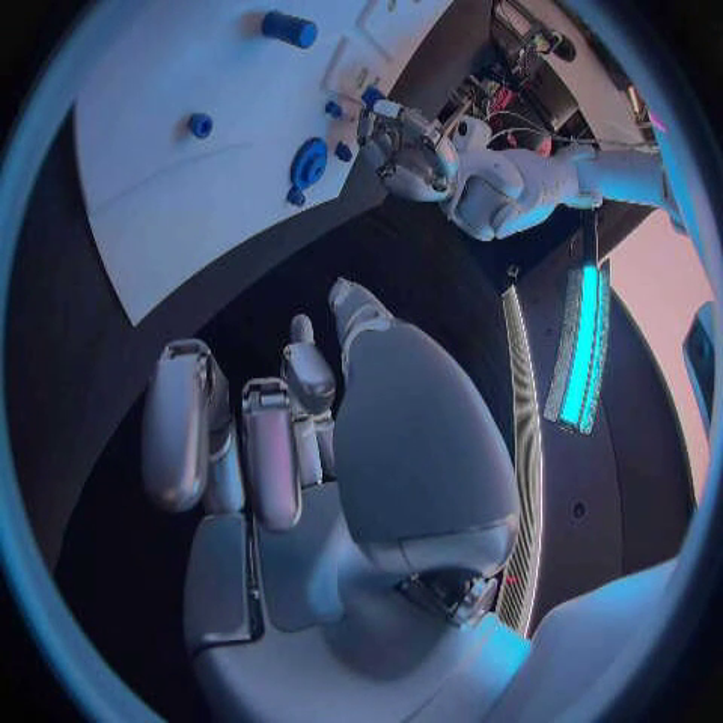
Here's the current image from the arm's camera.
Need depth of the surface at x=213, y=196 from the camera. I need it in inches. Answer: The surface at x=213, y=196 lies at roughly 5.4 in from the camera.
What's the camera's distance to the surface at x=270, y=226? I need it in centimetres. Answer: The distance between the lens and the surface at x=270, y=226 is 26.3 cm.
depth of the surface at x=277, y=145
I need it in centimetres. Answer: Measured from the camera, the surface at x=277, y=145 is 15.9 cm away.
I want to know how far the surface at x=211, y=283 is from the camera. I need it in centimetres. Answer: The surface at x=211, y=283 appears at a camera distance of 22.4 cm.
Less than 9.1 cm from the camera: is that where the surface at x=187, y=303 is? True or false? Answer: False
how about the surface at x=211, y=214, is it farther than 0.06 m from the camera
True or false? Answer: True
